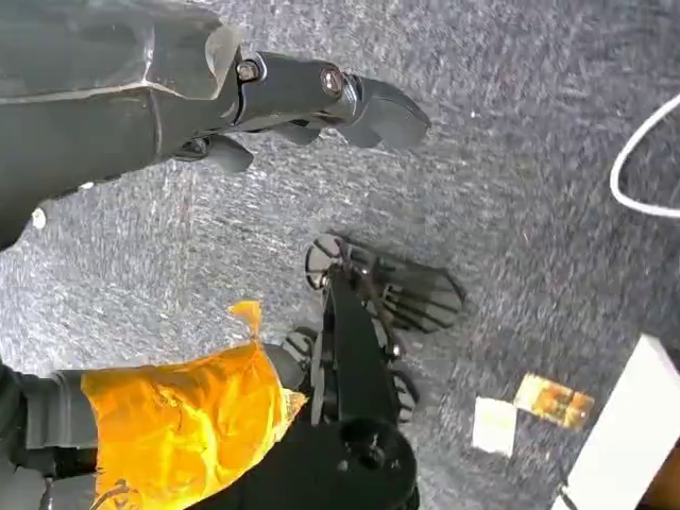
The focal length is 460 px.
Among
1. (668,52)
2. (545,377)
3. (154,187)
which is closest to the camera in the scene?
(668,52)

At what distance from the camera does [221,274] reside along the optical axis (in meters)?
0.823

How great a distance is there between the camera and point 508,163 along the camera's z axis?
0.588 m

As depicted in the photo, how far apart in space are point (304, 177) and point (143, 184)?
0.340m

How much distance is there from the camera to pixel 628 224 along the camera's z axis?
553mm

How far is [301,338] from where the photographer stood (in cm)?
77.8

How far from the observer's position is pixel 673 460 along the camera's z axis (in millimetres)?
575

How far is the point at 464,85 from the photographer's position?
0.586 metres

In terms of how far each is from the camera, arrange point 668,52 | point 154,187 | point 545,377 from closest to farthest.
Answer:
point 668,52, point 545,377, point 154,187

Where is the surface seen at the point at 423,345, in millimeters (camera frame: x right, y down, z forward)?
(125, 138, 700)

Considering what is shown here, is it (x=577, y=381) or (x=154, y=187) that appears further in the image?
(x=154, y=187)

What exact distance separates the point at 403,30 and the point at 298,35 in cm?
15.3

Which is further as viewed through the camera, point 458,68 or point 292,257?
point 292,257

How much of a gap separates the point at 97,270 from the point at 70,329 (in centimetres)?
22.2

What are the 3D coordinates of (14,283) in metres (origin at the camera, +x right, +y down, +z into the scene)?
(-0.829, 0.071, 1.107)

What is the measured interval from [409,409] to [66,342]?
0.866 metres

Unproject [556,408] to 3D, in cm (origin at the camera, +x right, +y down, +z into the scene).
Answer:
(29.7, 21.2, 64.4)

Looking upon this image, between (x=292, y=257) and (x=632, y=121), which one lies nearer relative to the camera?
(x=632, y=121)

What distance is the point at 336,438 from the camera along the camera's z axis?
0.312m

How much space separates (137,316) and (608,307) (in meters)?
0.850

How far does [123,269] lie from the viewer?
92.5cm

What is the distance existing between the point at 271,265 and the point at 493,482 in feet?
1.614

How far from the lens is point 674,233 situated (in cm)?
53.8
